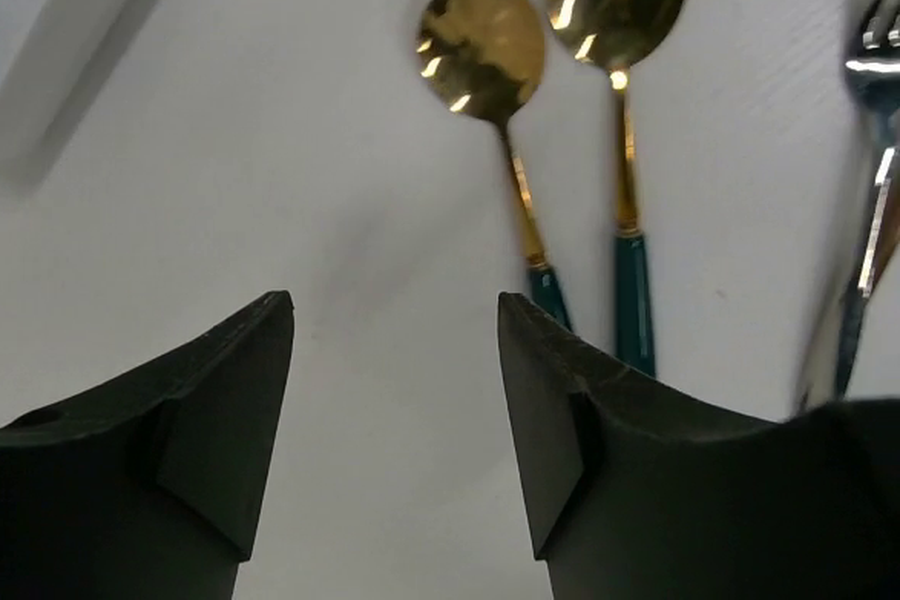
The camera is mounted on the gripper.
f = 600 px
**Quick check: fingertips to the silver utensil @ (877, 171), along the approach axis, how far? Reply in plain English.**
The gripper's remaining advance to be level with the silver utensil @ (877, 171) is 2.1 in.

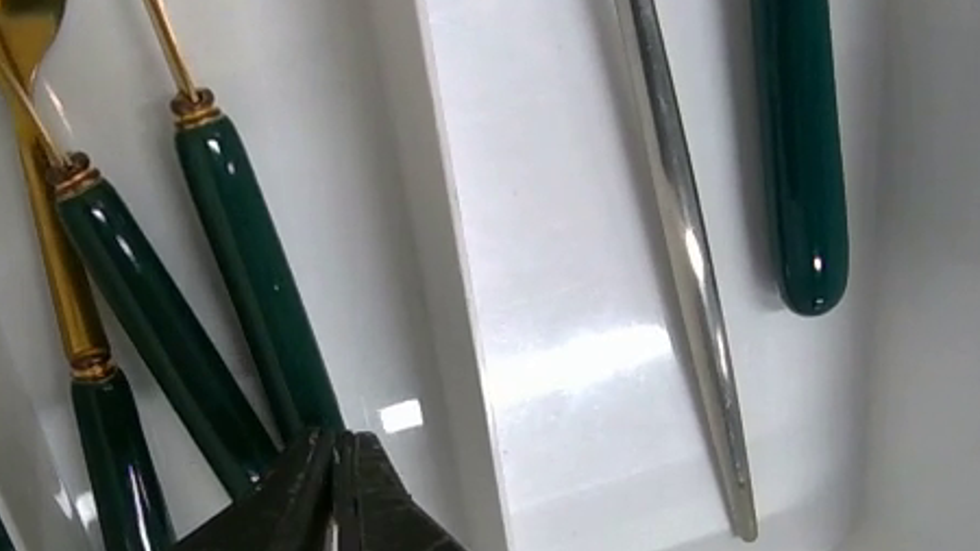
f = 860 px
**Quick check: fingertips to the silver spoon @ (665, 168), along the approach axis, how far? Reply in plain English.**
The gripper's remaining advance to be level with the silver spoon @ (665, 168) is 1.9 in.

